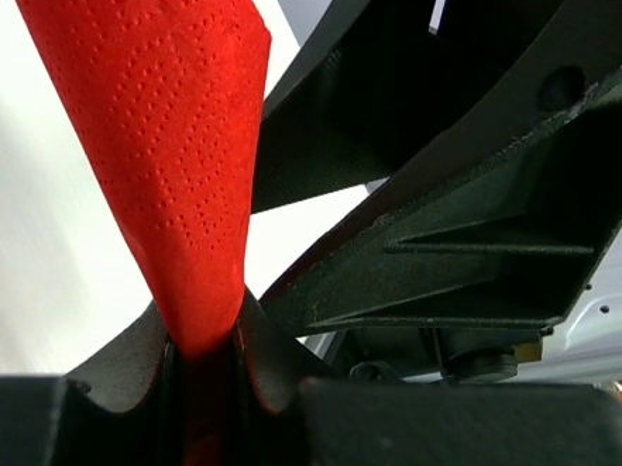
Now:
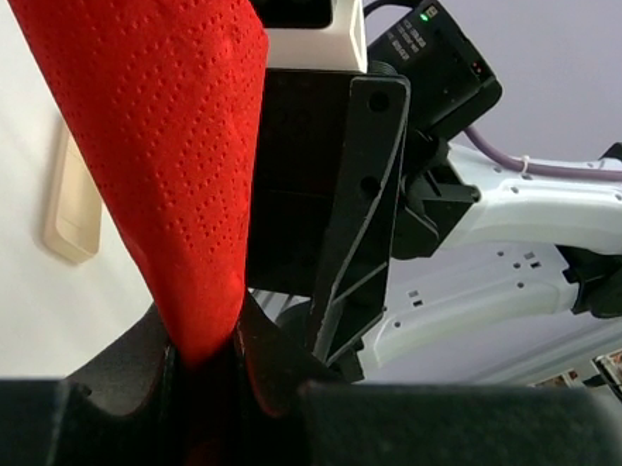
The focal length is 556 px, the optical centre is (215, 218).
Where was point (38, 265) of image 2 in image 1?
hidden
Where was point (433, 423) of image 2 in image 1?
on the gripper
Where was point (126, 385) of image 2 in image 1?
on the gripper
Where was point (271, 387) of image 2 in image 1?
on the gripper
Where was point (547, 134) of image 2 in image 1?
out of view
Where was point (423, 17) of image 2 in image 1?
moved
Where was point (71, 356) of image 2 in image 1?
hidden
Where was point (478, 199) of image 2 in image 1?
out of view
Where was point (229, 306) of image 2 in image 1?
on the gripper
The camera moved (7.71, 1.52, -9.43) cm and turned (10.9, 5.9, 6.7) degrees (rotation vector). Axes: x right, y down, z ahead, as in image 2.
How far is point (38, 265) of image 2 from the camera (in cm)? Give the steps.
Same point in image 1: hidden, so can't triangulate
Depth by eye ≈ 45.2 cm
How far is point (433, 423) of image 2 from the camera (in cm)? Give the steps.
Same point in image 1: it moves with the camera, so can't triangulate
Depth by eye ≈ 3.3 cm
